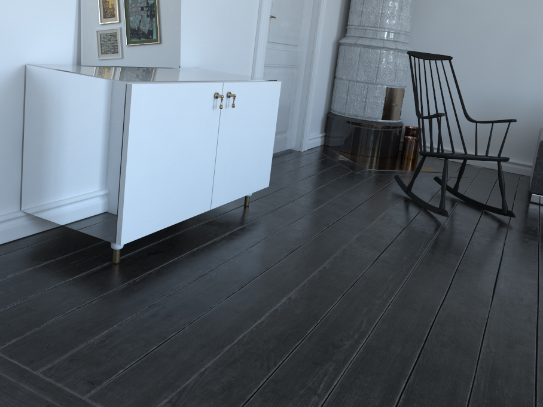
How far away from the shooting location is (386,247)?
8.82ft

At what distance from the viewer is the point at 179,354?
1.63 meters

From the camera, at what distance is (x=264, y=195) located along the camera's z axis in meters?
3.30

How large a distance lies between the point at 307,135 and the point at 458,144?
158 cm

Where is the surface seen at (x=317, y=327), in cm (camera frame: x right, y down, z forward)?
(16, 42, 186)

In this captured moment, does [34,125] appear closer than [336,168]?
Yes

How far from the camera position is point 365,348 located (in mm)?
1776

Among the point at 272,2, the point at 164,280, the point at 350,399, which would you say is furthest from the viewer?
the point at 272,2

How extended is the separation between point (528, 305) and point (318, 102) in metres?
3.10

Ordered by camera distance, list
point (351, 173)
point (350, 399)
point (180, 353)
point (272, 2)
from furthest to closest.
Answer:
point (351, 173) → point (272, 2) → point (180, 353) → point (350, 399)

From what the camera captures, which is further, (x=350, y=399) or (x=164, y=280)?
(x=164, y=280)

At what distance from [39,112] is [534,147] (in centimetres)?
437

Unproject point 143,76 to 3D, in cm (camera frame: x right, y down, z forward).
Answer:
(-134, -133, 541)

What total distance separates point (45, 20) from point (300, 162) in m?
2.54

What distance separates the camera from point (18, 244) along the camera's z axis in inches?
87.5

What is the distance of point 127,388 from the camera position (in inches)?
57.6

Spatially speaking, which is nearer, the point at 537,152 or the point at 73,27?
the point at 73,27

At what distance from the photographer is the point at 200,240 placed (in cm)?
249

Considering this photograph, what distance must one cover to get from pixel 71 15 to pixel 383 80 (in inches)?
126

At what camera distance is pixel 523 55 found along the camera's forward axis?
15.4 feet

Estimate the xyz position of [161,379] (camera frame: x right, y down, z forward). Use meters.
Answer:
(-0.30, 0.47, 1.51)

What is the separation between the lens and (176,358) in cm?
161

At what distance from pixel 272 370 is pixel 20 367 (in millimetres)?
687
